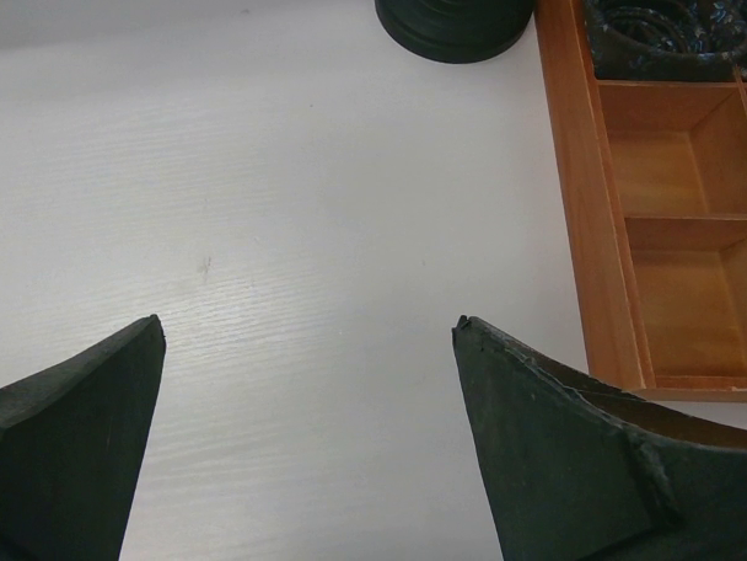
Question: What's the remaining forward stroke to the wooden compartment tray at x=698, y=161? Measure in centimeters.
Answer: 18.1 cm

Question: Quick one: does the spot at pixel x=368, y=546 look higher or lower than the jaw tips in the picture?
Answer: lower

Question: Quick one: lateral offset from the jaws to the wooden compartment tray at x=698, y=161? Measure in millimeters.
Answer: right 245 mm

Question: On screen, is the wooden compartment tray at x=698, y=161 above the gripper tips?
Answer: yes

